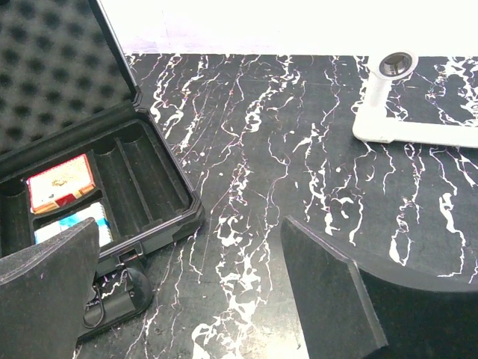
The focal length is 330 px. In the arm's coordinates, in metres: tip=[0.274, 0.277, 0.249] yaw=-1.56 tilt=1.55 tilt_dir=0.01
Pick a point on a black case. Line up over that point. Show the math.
Black case: pixel (23, 57)
Where the gripper would land: (238, 342)
Gap right in the image ~ -0.261 m
Gap up in the image ~ 0.359 m
Image right, in the arm's axes = (cos(yaw), sin(yaw)) = (cos(-1.56), sin(-1.56)) = (0.011, -1.000)
Image up, in the arm's axes = (-sin(yaw), cos(yaw)) = (1.000, 0.011)
Move = gap right * image right + gap up * image up = -0.261 * (0.011, -1.000) + 0.359 * (1.000, 0.011) = (0.356, 0.265) m
Target = tip + move = (0.274, 0.277) + (0.356, 0.265) = (0.630, 0.542) m
Distance to move = sqrt(0.356**2 + 0.265**2) = 0.444 m
Lined up before moving (within 0.02 m)? 0.444 >= 0.02, so no
